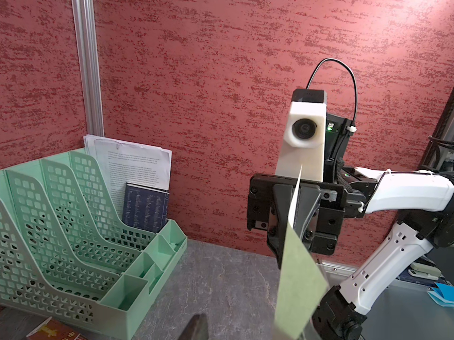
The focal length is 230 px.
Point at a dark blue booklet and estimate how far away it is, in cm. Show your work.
Location: (145, 200)
Edges: (123, 203), (166, 213)
Apparent size = sqrt((166 - 123)**2 + (213 - 203)**2) = 44 px
True size ~ 13.3 cm
Distance = focal length * true size / apparent size = 230 * 13.3 / 44 = 69.5 cm
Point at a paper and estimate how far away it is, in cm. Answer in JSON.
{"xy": [135, 163], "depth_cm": 69.5}
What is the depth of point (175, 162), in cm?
75.7
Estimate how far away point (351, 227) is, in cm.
79.7
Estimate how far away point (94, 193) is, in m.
0.66
